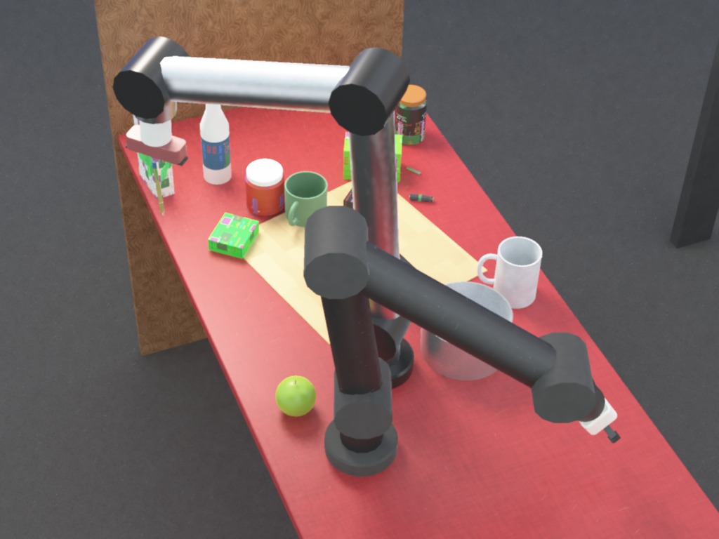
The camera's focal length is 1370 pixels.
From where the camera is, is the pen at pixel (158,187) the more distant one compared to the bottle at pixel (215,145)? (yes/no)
No
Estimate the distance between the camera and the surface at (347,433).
2.31 metres
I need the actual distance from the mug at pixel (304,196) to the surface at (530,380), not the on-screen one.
0.92 metres
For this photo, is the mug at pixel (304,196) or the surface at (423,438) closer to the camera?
The surface at (423,438)
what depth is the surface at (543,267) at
3.83 metres
